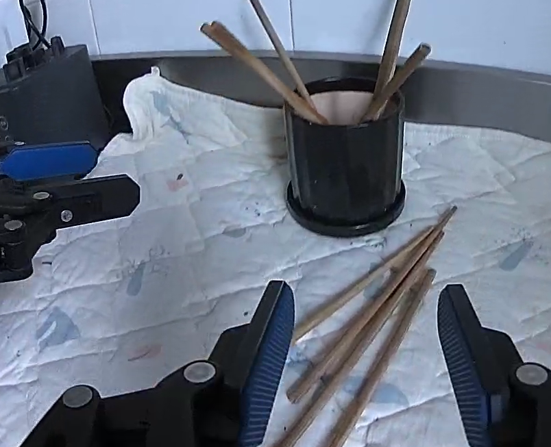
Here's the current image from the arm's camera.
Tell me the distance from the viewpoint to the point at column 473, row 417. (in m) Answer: 0.075 metres
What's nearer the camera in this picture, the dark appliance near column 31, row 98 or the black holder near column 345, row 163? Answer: the black holder
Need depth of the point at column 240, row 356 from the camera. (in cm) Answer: 9.2 centimetres
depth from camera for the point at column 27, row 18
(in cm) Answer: 50.5 centimetres
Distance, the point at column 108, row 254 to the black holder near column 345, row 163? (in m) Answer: 0.243 metres
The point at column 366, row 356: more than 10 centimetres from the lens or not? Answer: yes
